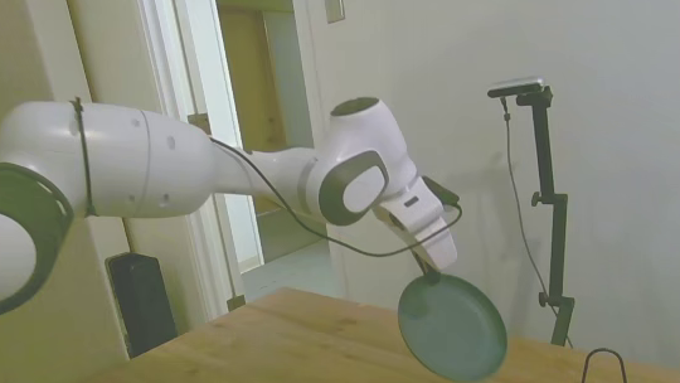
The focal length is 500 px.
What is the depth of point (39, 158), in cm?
41.3
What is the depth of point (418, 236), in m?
0.69
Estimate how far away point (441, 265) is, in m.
0.71
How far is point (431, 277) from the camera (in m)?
0.83
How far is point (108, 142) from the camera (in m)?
0.44
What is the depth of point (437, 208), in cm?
68.2
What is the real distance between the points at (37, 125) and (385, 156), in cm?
39.5
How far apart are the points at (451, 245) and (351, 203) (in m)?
0.17
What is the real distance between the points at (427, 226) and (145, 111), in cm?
38.5
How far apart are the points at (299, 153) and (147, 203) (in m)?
0.26
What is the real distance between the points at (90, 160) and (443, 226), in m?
0.44
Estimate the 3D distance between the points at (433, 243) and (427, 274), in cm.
14.4
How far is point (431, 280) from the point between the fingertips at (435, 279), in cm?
1.7
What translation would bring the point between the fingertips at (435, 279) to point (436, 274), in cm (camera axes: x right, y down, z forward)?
-0.1, -1.0, -1.7
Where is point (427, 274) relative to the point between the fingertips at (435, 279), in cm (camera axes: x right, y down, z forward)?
-1.7, -1.1, -2.7
